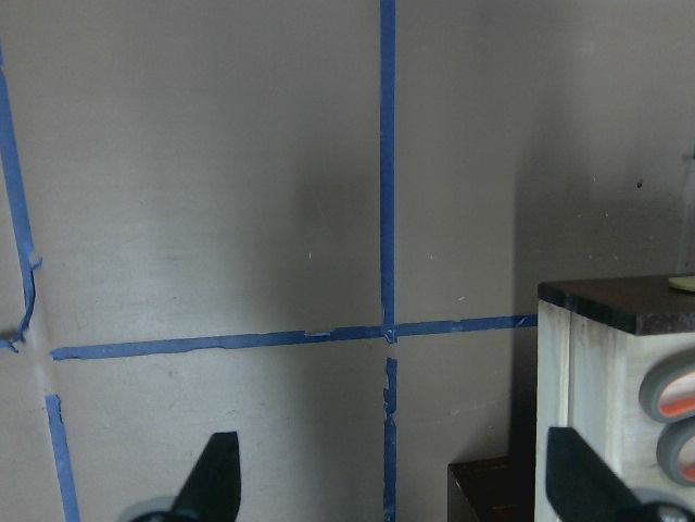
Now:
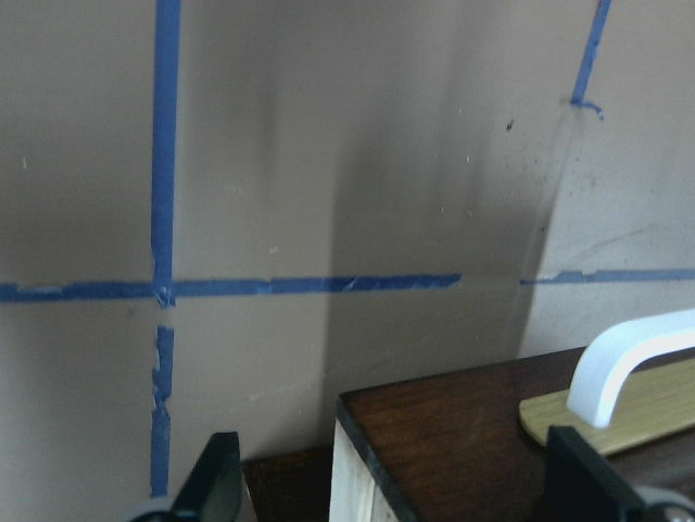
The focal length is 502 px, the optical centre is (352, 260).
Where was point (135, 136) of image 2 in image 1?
[370, 231]
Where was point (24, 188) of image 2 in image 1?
[310, 271]
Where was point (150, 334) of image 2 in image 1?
[381, 363]
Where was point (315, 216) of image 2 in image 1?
[490, 271]
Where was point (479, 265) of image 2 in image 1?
hidden
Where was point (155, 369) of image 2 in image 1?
[385, 389]
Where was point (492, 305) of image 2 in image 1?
hidden
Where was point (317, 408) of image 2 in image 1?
[505, 424]
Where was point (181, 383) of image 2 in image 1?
[403, 400]
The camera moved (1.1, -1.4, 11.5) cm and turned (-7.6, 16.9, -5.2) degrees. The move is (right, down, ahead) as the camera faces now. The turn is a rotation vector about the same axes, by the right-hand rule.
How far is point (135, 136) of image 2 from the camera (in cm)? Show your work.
Same point in image 1: (370, 231)
Lens distortion: small
With the camera's turn undone = (370, 231) rotated by (7.6, -16.9, 5.2) degrees = (224, 156)
Disparity in x = 224 - 135 = 89 px
Pixels from centre = 224 - 352 = -128 px
Depth = (focal length · move right - pixels from centre · move ahead) / disparity = (502 · 1.1 - (-128) · 11.5) / 89 = (552.2 - (-1472)) / 89 = 2024.2 / 89 = 22.7 cm
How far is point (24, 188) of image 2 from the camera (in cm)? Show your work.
Same point in image 1: (310, 271)
Lens distortion: small
With the camera's turn undone = (310, 271) rotated by (7.6, -16.9, 5.2) degrees = (154, 191)
Disparity in x = 154 - 24 = 130 px
Pixels from centre = 154 - 352 = -198 px
Depth = (focal length · move right - pixels from centre · move ahead) / disparity = (502 · 1.1 - (-198) · 11.5) / 130 = (552.2 - (-2277)) / 130 = 2829.2 / 130 = 21.8 cm
